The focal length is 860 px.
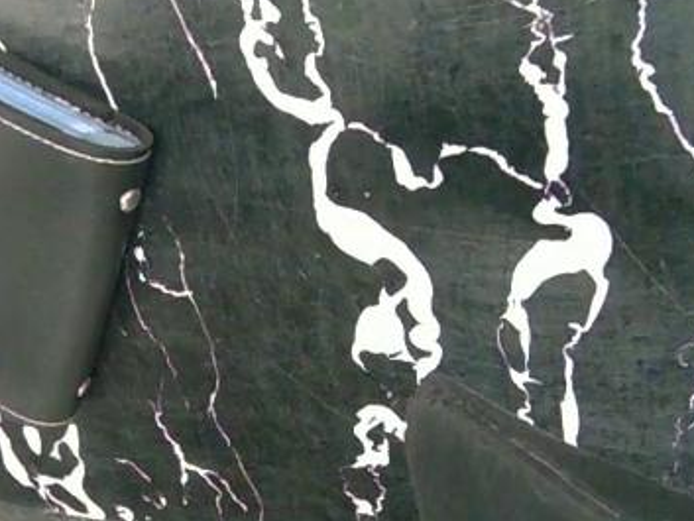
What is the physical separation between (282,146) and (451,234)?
0.145 ft

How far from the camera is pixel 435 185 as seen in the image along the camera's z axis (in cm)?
19.9

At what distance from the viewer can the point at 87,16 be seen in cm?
20.4

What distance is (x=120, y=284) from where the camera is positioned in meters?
0.24

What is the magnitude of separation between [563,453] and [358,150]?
0.10 meters

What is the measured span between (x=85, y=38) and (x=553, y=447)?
153 mm

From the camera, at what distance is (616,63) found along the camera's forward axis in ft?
0.58

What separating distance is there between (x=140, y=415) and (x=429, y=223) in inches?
4.59

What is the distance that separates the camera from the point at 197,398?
25.2 cm

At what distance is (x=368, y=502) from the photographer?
0.818 feet

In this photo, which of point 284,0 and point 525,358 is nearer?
point 284,0

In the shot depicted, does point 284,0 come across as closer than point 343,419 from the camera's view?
Yes

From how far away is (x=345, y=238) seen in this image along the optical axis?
8.36 inches

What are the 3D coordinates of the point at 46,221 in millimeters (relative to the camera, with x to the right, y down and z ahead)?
(-79, -11, 214)

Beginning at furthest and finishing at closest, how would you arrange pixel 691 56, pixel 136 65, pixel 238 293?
1. pixel 238 293
2. pixel 136 65
3. pixel 691 56

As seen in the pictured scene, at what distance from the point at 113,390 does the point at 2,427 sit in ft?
0.19

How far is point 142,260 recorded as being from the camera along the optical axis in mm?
234

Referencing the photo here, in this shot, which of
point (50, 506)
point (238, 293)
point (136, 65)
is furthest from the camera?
point (50, 506)

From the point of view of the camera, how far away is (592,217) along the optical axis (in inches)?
7.61

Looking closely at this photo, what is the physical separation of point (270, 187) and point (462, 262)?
49 millimetres

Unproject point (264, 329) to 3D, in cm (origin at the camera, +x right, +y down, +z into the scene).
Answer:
(-2.3, 1.9, 23.2)

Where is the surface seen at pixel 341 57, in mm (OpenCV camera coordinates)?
(-2, -44, 192)

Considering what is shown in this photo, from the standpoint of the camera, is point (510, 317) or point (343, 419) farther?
point (343, 419)
